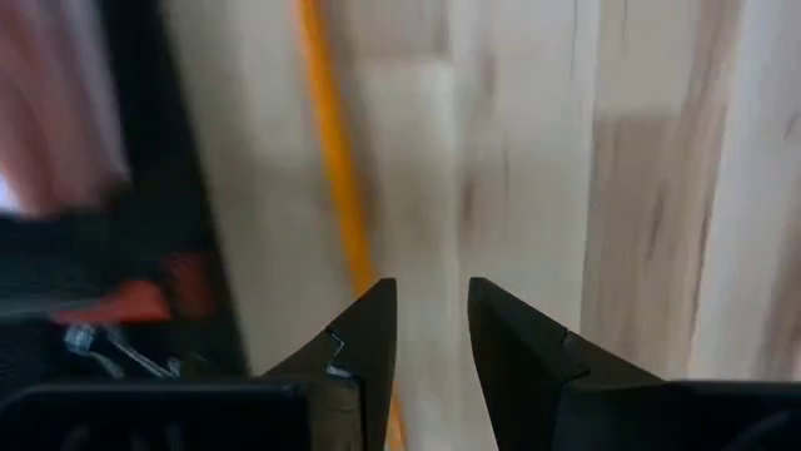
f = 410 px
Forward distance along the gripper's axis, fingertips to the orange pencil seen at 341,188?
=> Roughly 1.1in ahead of the tips.
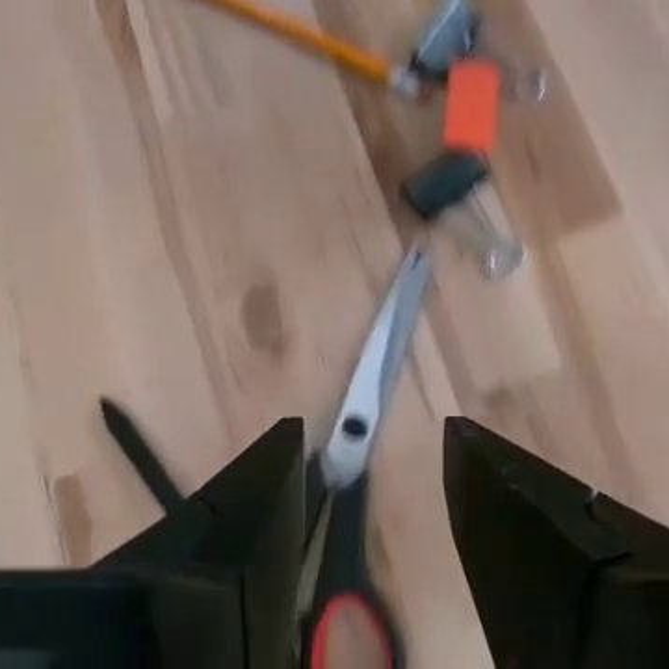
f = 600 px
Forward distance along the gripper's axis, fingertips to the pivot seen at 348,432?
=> Roughly 4.6in ahead of the tips.
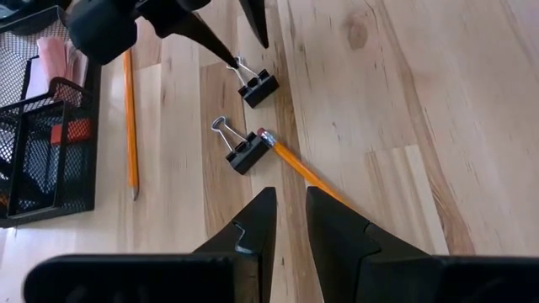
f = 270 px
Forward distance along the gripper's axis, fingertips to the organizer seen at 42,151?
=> Roughly 6.9in ahead of the tips.
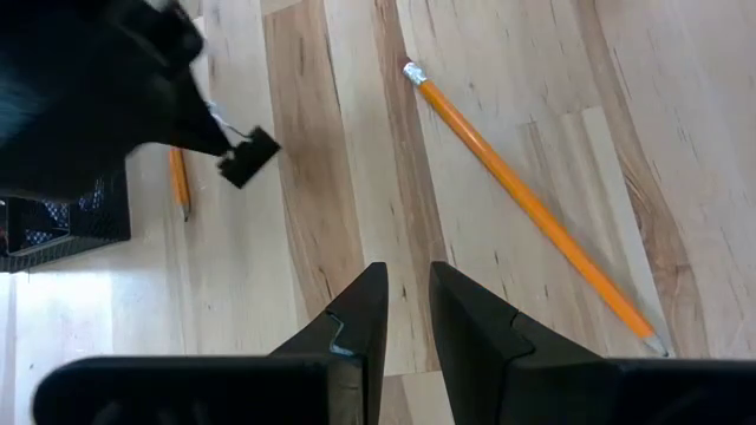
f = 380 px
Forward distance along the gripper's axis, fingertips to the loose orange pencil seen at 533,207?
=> Roughly 3.1in ahead of the tips.
